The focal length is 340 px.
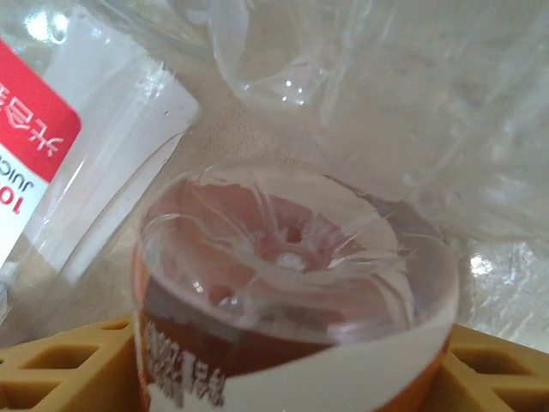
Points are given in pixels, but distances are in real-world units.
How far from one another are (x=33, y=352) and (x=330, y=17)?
4.03 inches

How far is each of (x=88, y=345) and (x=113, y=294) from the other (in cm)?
6.4

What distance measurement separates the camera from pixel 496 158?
85mm

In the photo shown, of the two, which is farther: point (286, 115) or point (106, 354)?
point (286, 115)

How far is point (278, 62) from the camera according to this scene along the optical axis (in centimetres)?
9.3

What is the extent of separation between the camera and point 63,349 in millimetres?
71

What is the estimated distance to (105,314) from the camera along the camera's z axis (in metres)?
0.135

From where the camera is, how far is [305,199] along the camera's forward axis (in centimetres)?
8.6

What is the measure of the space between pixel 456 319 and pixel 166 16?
0.120m

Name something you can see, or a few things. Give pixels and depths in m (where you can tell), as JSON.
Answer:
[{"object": "red juice label", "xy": [41, 116]}, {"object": "brown-filled bottle", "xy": [292, 283], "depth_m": 0.059}]

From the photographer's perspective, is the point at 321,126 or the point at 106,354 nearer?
the point at 106,354

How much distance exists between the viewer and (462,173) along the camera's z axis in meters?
0.088

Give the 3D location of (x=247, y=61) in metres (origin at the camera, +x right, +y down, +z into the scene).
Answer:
(-0.007, -0.040, 0.095)

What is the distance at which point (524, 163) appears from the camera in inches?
3.28

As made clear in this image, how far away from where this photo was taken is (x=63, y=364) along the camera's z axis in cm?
7.3

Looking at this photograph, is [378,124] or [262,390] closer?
[262,390]

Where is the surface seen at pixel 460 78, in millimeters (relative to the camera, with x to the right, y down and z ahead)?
(46, -31, 82)

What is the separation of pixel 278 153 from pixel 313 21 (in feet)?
0.118
